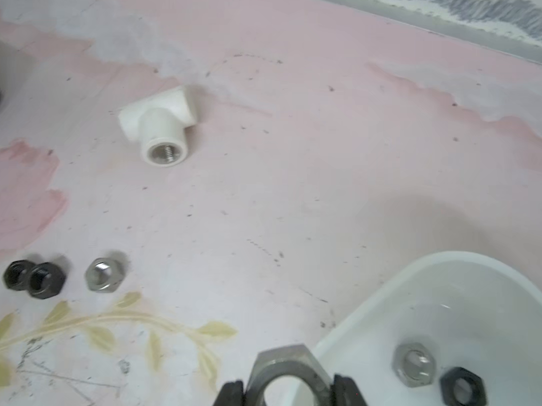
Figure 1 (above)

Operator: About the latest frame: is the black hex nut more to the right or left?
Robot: right
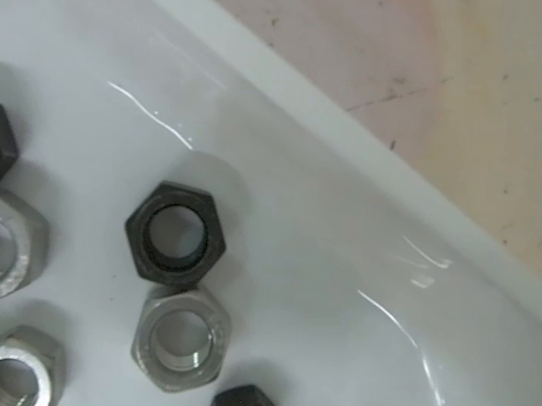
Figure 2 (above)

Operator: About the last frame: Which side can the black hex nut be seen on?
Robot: left
